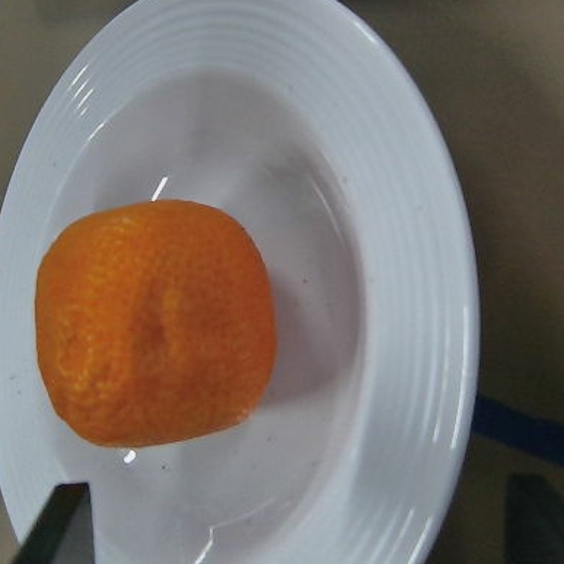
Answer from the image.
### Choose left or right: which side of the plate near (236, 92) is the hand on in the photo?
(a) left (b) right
(b) right

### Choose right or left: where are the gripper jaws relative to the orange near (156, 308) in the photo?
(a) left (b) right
(b) right

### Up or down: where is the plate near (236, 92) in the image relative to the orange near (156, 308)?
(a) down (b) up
(b) up

